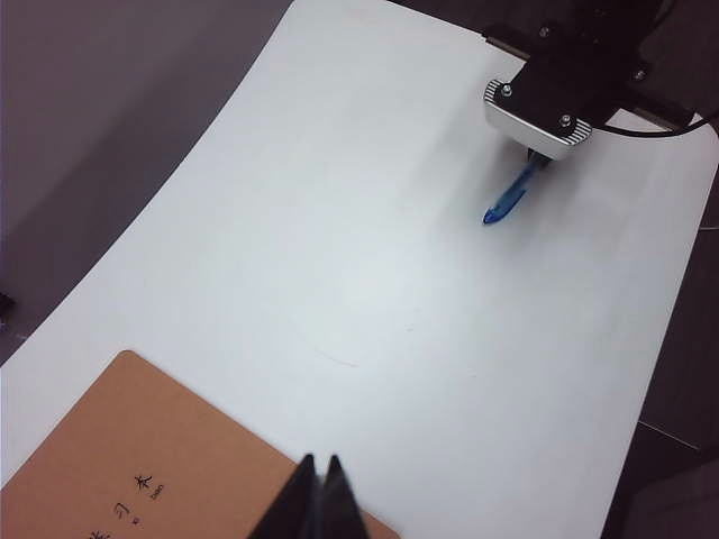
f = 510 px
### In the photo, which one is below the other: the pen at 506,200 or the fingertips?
the fingertips

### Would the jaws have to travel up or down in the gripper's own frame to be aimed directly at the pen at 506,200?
down

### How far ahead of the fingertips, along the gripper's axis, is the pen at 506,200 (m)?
about 0.350 metres

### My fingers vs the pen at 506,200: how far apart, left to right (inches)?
4.9 inches to the right

